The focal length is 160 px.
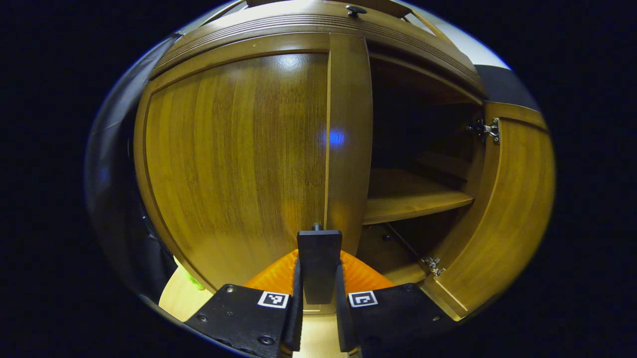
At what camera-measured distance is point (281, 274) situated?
0.092 m

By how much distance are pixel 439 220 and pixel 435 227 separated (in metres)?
0.028

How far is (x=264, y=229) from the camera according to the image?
0.444ft

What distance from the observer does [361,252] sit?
0.405 metres

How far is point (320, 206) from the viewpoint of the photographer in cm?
13.1

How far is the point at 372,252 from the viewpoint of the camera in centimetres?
40.0

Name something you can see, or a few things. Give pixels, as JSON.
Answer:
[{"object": "dark handle", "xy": [319, 258]}]

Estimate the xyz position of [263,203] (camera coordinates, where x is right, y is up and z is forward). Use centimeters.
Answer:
(-4.6, -2.2, 12.7)

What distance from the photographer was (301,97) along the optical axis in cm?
10.1

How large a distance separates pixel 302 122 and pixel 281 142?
0.076 feet

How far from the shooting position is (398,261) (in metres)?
0.350

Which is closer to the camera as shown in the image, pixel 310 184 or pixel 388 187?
pixel 310 184

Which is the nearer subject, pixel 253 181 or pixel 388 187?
pixel 253 181

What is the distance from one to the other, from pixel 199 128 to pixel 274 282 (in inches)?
5.73

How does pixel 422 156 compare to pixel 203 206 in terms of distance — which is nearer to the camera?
pixel 203 206

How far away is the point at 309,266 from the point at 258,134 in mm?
118

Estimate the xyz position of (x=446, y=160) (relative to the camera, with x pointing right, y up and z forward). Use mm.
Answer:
(267, 48, 248)

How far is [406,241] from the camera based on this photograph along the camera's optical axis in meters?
0.405
